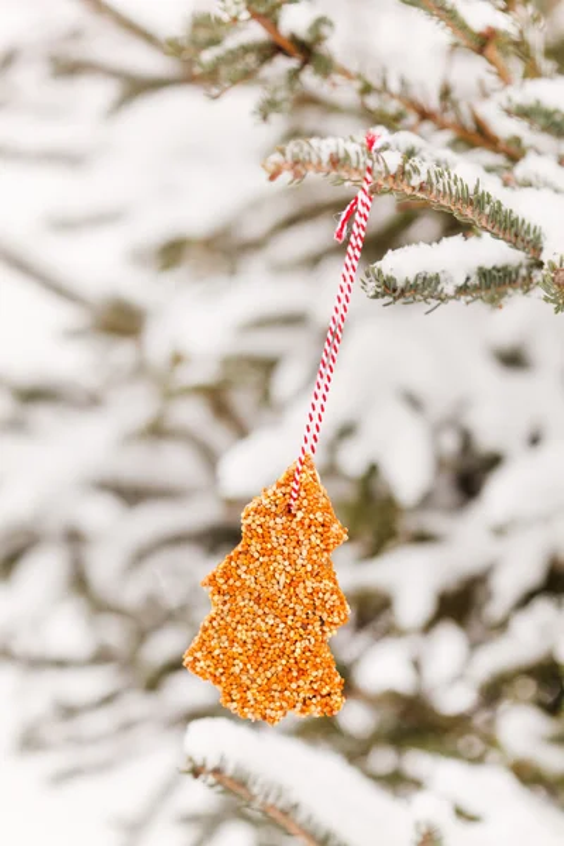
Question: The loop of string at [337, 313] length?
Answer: approximately 12.7 cm

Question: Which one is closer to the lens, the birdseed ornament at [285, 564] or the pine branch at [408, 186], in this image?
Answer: the pine branch

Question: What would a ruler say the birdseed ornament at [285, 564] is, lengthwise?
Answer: approximately 20.4 cm

